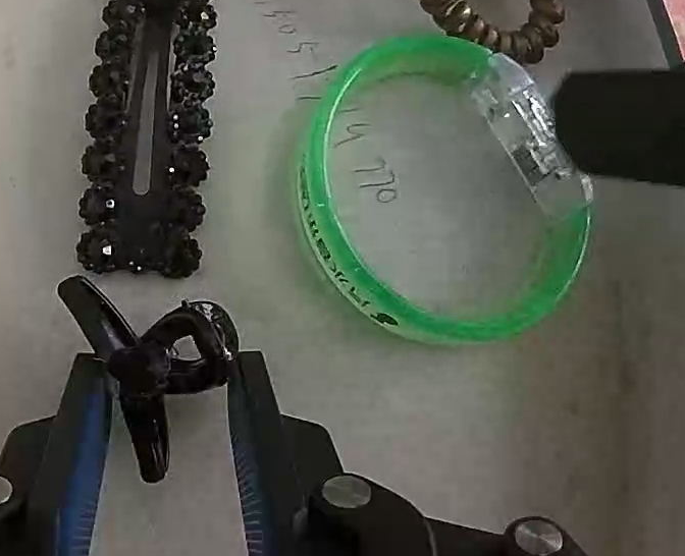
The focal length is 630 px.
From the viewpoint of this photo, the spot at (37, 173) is 13.5cm away.
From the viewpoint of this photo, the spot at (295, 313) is 14.3cm away.
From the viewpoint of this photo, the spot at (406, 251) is 15.2cm away.
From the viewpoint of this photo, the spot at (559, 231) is 15.9cm away.
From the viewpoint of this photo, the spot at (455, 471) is 14.6cm away.
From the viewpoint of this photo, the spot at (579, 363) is 15.9cm away.
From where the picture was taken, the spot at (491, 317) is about 14.9cm away.
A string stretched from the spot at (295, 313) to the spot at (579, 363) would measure 7.8cm.
